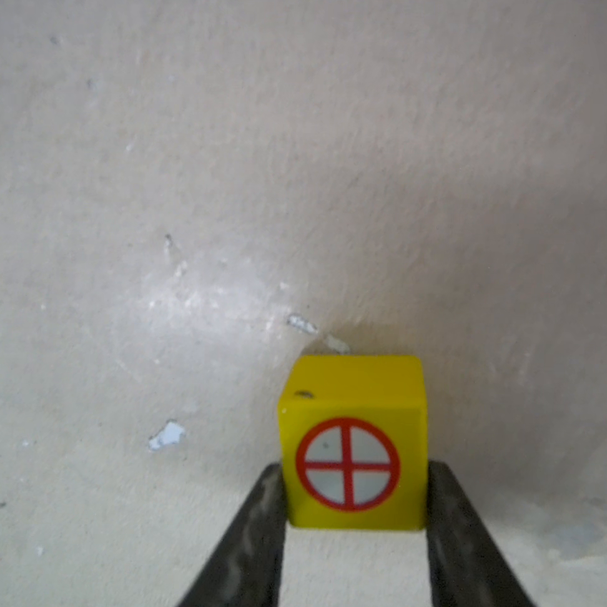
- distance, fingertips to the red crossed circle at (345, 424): 22 mm.
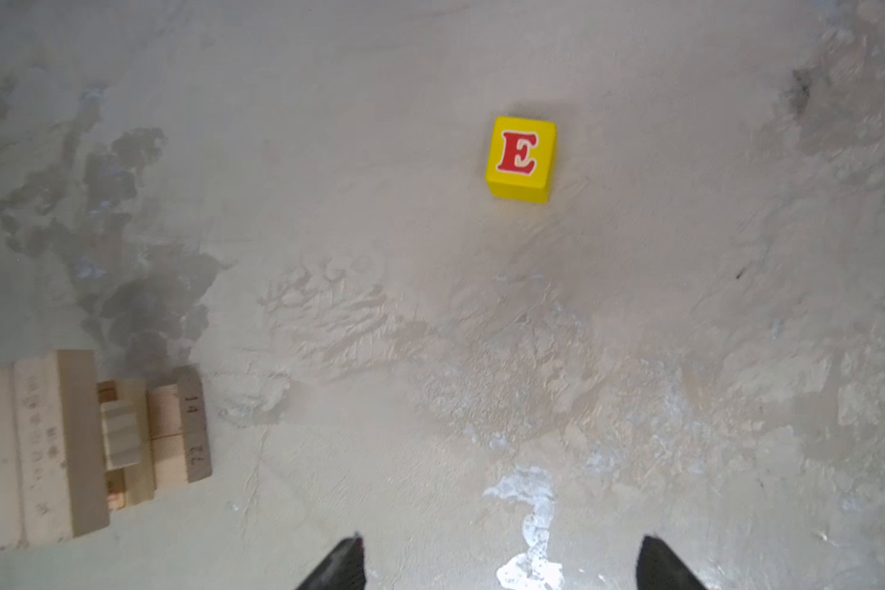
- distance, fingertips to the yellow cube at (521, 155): 154 mm.
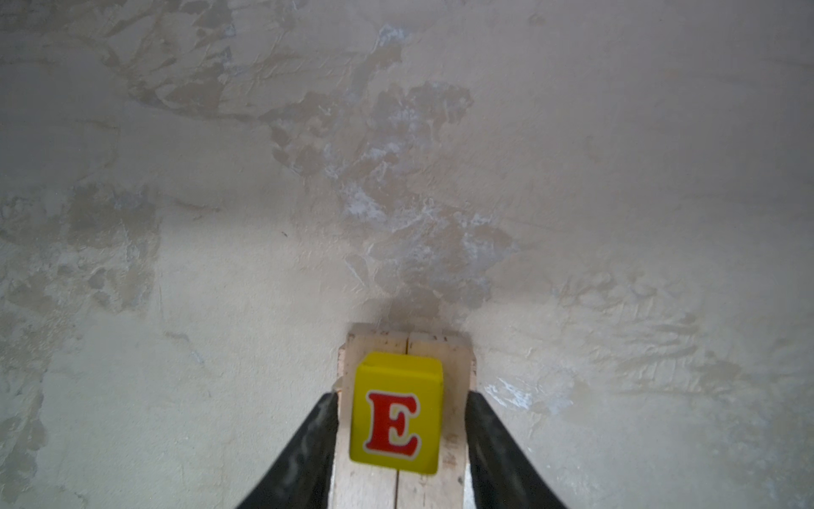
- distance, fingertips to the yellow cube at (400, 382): 11 mm.
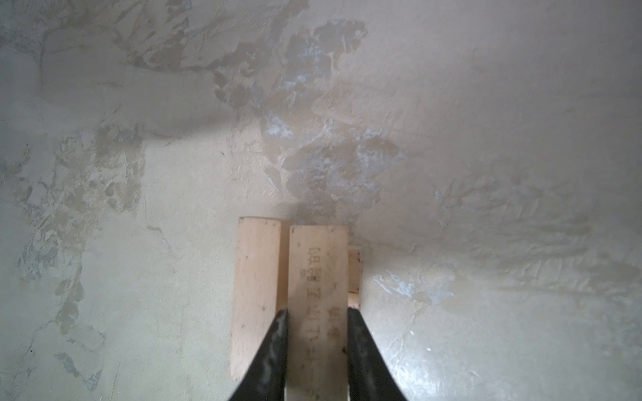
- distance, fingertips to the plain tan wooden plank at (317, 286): 17 mm.
